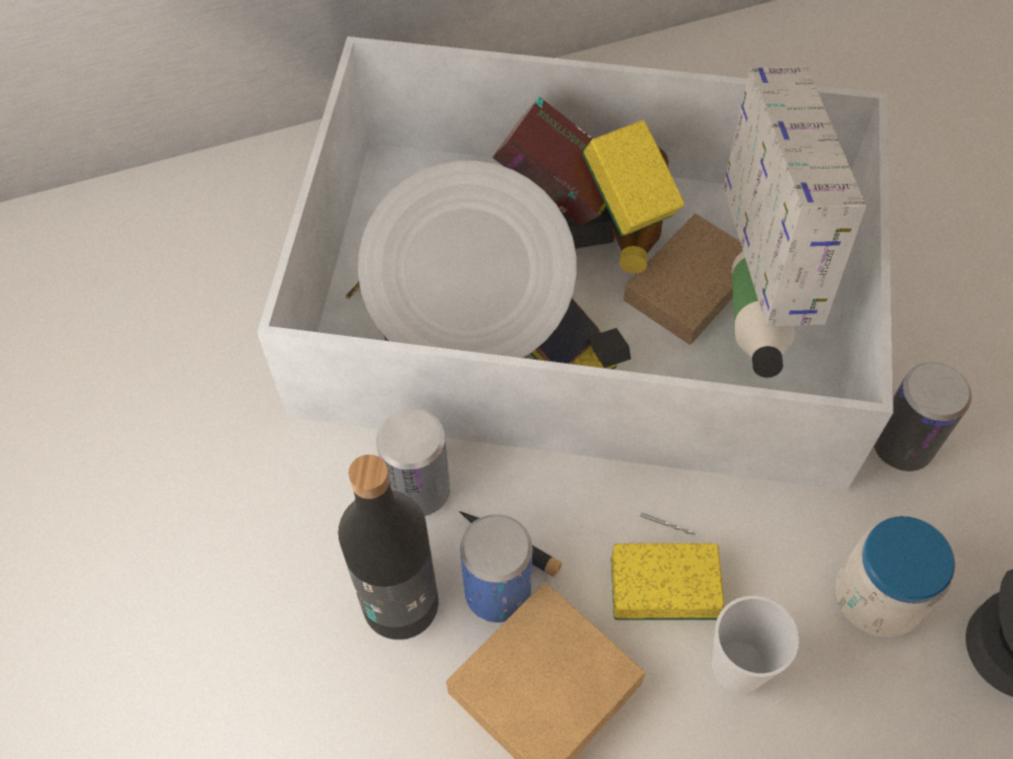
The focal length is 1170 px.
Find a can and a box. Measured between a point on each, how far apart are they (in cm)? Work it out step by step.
Can: pixel (923, 415), depth ≈ 112.7 cm
Box: pixel (687, 280), depth ≈ 130.9 cm
Difference across the image ≈ 24.8 cm
Depth difference = 130.9 - 112.7 = 18.2 cm
Straight-line distance = √(difference across the image² + depth difference²) = √(24.8² + 18.2²) = 30.8 cm
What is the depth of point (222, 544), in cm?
119.0
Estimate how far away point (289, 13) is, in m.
1.324
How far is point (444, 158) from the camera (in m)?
1.441
